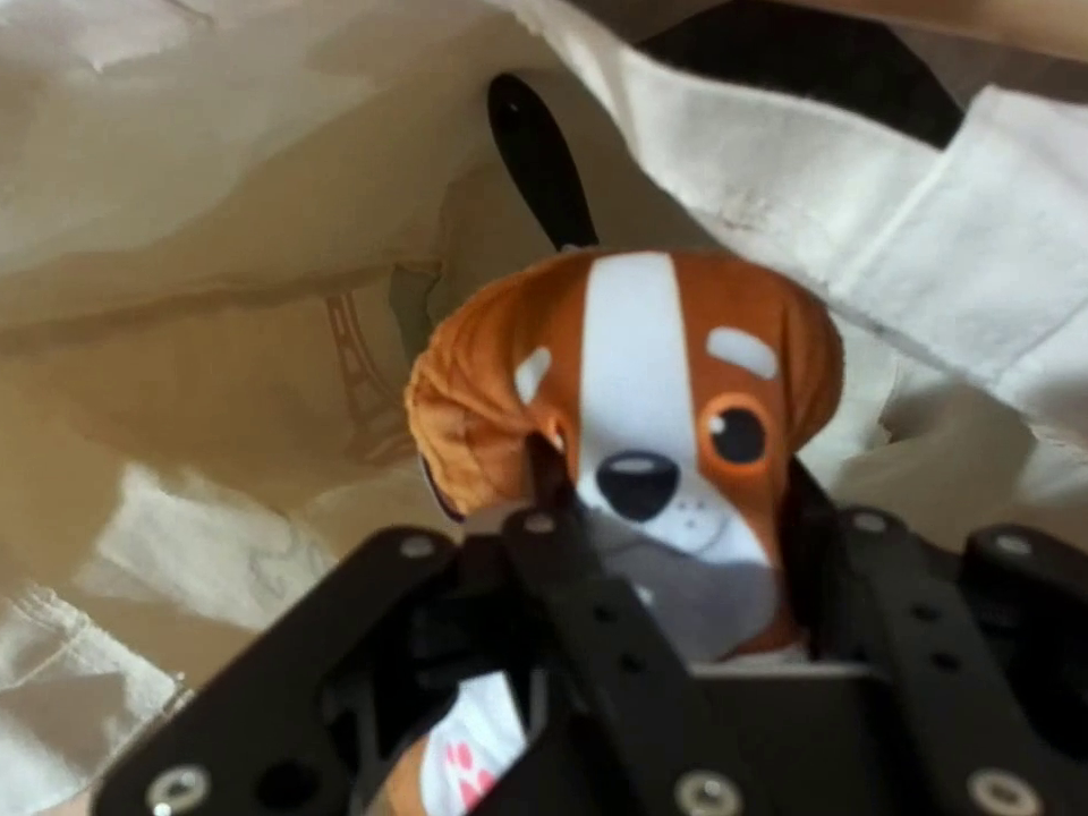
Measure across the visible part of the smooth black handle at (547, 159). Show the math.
Real span ≈ 2.8 cm
Endpoints: (509, 177), (569, 150)
Span in pixels = √((569 − 509)² + (177 − 150)²) = 66 px
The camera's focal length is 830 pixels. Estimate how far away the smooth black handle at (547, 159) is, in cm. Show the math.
Distance = focal length × real span / span in pixels = 830 × 2.8 / 66 = 35.2 cm
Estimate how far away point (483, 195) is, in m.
0.439
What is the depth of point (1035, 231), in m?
0.124
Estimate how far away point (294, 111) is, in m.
0.234
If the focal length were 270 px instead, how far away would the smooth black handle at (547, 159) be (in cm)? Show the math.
Distance = focal length × real span / span in pixels = 270 × 2.8 / 66 = 11.5 cm
